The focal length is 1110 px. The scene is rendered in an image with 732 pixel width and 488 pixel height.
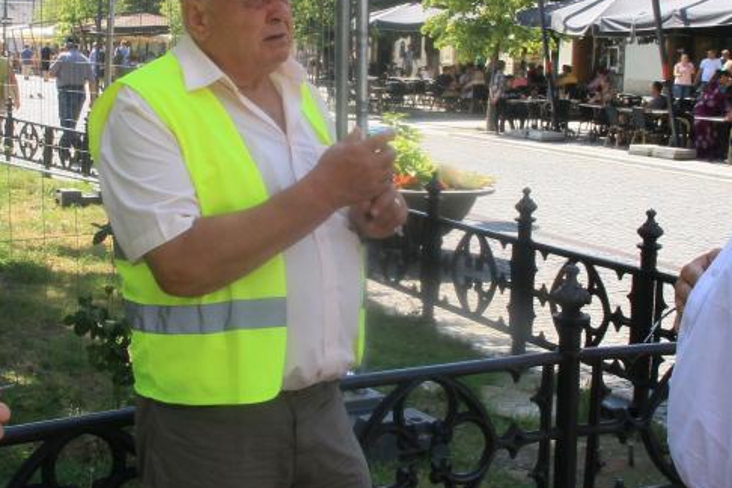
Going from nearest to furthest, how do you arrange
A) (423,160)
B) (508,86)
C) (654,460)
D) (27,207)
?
1. (654,460)
2. (27,207)
3. (423,160)
4. (508,86)

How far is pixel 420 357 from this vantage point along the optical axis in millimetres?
6502

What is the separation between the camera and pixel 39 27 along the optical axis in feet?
14.1

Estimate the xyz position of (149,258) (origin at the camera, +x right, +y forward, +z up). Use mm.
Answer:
(-414, 2115, -27)

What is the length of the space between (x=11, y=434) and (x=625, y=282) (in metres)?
7.20

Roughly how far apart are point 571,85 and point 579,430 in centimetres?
2353

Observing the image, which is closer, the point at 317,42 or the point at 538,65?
the point at 317,42

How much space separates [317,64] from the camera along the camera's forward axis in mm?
4350

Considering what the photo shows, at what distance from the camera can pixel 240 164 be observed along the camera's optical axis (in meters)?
2.23

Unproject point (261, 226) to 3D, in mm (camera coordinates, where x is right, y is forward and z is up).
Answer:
(-197, 2078, 33)

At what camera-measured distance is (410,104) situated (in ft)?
109

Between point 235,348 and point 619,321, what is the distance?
3924 mm

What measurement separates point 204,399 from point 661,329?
4547mm

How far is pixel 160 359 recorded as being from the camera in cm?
223

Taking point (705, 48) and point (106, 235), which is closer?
point (106, 235)

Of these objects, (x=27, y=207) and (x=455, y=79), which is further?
(x=455, y=79)

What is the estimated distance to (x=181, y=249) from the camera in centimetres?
208

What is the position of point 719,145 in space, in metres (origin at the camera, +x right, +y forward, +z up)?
(6.06, 19.34, 1.72)

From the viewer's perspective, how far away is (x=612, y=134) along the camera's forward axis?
72.3 feet

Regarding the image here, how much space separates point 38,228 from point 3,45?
0.95m

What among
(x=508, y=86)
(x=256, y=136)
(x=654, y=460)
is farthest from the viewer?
(x=508, y=86)

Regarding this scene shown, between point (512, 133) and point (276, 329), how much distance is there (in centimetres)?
2238

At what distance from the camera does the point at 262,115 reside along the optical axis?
2.35m
